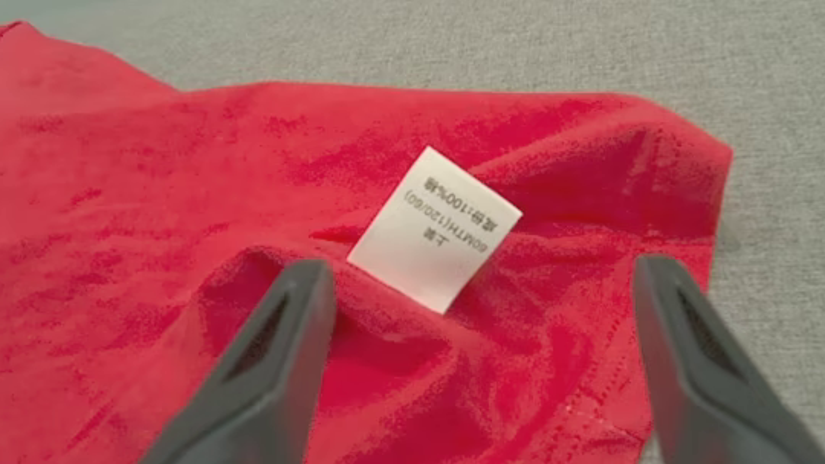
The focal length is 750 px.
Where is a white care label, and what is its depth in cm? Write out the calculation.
Location: (445, 220)
Endpoints: (396, 288), (474, 179)
Size in pixels = sqrt((474 - 396)^2 + (288 - 179)^2) = 134 px
Actual size: about 3.0 cm
Distance = focal length * actual size / size in pixels = 750 * 3.0 / 134 = 16.8 cm
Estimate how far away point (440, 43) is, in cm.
29.8
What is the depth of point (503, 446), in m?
0.165
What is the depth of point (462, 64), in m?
0.281
